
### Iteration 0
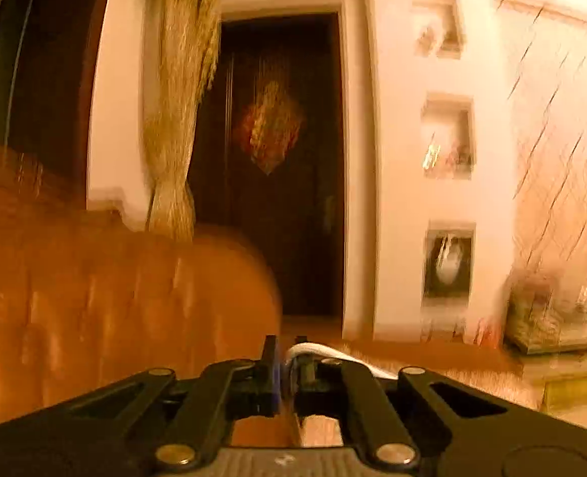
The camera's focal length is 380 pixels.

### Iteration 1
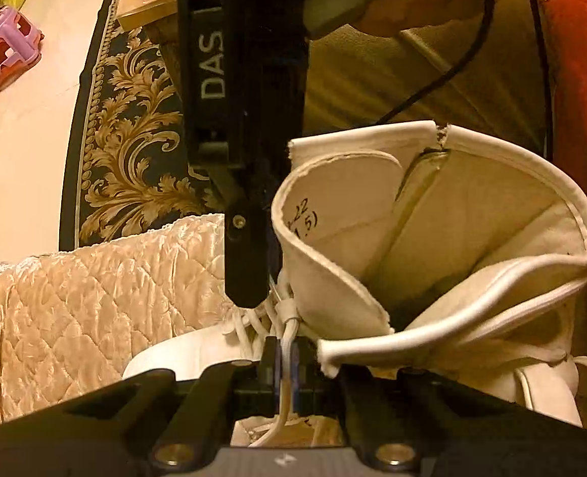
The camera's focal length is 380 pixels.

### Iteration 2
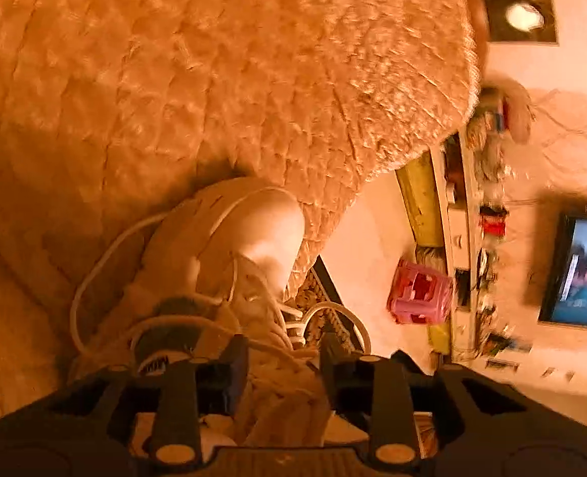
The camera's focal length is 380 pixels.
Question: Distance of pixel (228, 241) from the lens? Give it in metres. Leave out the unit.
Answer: 0.28

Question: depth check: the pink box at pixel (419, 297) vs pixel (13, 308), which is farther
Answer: pink box at pixel (419, 297)

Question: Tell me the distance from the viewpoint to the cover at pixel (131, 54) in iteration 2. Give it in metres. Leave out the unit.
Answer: 0.25

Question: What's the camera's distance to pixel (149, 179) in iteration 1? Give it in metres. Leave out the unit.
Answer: 0.89

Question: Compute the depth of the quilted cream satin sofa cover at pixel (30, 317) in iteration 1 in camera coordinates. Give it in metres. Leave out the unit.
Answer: 0.34

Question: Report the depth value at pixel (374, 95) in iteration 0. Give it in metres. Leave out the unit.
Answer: 1.69

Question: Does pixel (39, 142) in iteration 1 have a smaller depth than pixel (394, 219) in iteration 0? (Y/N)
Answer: Y

